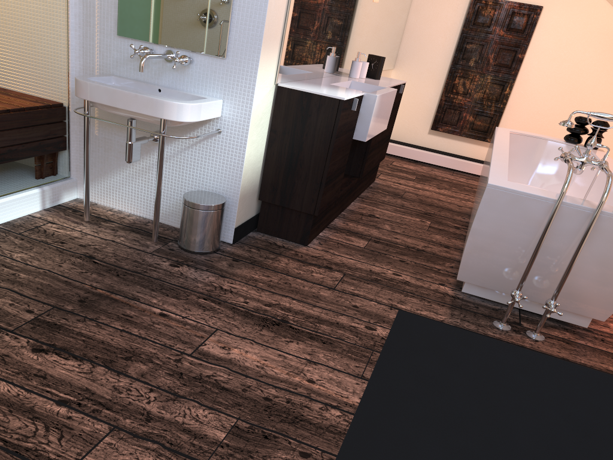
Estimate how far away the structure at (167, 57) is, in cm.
249.0
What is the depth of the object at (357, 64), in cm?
369.9
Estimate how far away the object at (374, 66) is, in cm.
391.2
